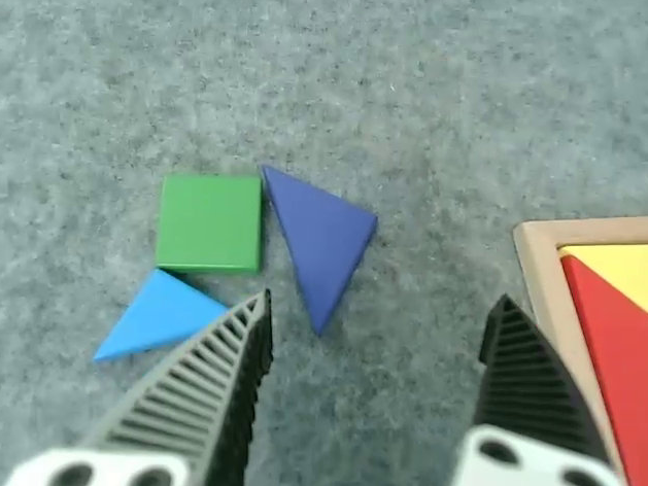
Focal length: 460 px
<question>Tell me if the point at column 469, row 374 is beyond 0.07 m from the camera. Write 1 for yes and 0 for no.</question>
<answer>1</answer>
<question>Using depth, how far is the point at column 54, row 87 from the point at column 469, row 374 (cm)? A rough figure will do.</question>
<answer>I'd say 19 cm.</answer>
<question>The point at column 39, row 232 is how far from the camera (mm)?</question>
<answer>163 mm, roughly.</answer>
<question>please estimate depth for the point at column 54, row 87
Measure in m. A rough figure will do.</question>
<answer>Approximately 0.19 m.</answer>
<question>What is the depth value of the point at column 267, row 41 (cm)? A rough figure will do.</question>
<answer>Its depth is about 21 cm.</answer>
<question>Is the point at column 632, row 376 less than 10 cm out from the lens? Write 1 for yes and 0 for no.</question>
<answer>0</answer>
